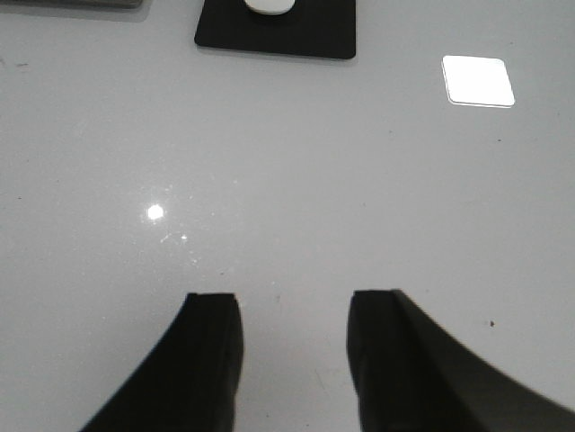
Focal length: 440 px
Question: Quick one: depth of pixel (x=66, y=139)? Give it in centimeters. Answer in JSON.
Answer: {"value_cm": 38.0}

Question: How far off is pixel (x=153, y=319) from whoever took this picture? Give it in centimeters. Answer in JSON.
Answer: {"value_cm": 30.3}

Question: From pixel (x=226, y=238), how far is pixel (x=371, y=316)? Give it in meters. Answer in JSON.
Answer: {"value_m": 0.244}

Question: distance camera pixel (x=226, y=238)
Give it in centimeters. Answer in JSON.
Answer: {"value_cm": 33.7}

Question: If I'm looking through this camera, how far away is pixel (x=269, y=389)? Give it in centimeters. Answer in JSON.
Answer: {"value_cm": 28.3}

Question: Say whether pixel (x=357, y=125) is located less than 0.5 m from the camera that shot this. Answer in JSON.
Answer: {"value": true}

